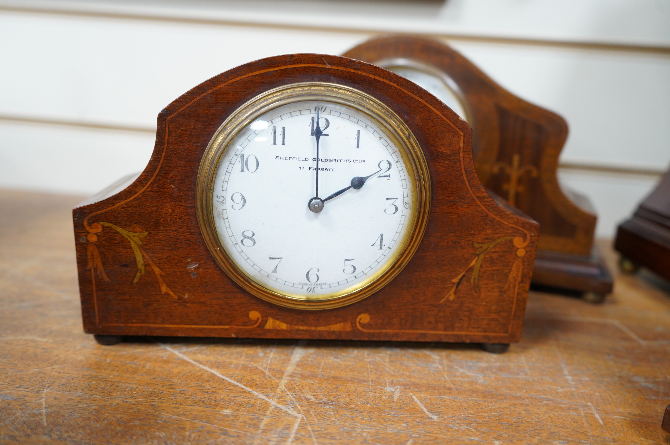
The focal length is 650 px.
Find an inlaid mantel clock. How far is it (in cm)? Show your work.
Position in the image: (304, 218)
Edge pixels: (73, 215), (535, 225)
Apparent size = √((535 − 73)² + (225 − 215)²) = 462 px
Physical size ≈ 22.7 cm
Distance from the camera = focal length × physical size / apparent size = 650 × 22.7 / 462 = 31.9 cm
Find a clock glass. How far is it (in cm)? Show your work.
Position in the image: (315, 195)
Edge pixels: (273, 301), (358, 92)
Apparent size = √((358 − 273)² + (301 − 92)²) = 226 px
Physical size ≈ 10.9 cm
Distance from the camera = focal length × physical size / apparent size = 650 × 10.9 / 226 = 31.3 cm
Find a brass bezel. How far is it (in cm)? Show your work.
Position in the image: (330, 96)
Edge pixels: (197, 179), (429, 193)
Apparent size = √((429 − 197)² + (193 − 179)²) = 232 px
Physical size ≈ 11.1 cm
Distance from the camera = focal length × physical size / apparent size = 650 × 11.1 / 232 = 31.1 cm
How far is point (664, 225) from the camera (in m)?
0.44
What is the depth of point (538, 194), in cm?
42.9
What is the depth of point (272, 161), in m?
0.31
